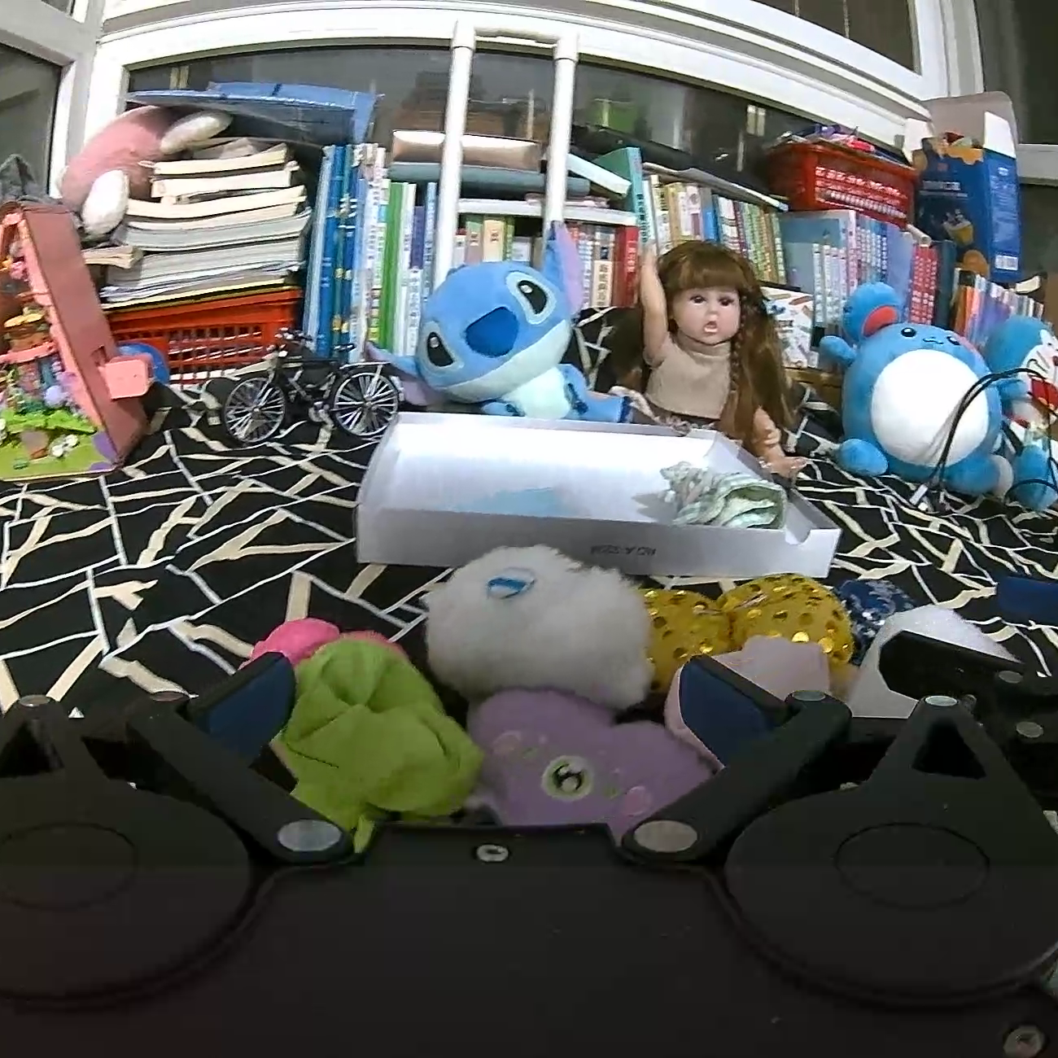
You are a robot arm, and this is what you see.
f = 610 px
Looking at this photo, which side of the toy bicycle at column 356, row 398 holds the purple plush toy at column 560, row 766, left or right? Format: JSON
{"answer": "right"}

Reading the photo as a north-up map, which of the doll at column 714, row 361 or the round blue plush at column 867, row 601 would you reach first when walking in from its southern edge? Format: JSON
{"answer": "the round blue plush"}

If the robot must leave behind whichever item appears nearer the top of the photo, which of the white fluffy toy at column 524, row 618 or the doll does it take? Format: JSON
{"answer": "the white fluffy toy"}

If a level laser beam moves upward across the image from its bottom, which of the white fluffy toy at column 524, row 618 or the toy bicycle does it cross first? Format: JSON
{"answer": "the white fluffy toy"}

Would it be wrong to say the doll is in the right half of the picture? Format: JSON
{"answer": "no"}

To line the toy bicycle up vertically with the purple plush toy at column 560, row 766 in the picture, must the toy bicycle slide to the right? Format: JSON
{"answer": "yes"}

